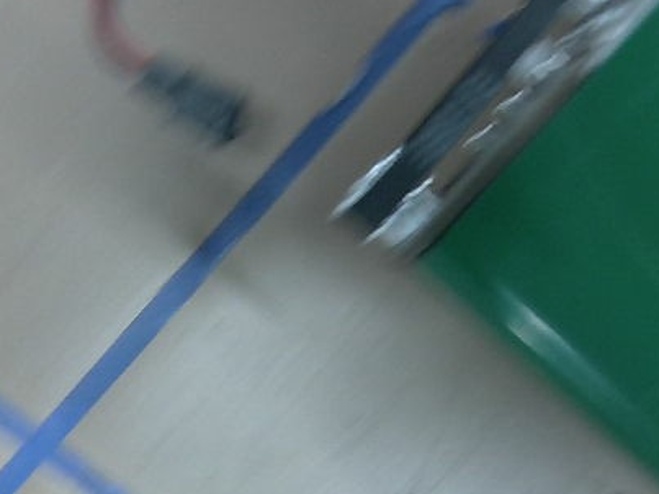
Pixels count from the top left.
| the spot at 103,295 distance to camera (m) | 0.29 |
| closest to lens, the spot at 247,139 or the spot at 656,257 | spot at 656,257 |
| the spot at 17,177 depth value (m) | 0.29 |
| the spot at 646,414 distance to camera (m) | 0.23 |
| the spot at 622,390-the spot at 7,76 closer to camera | spot at 622,390 |
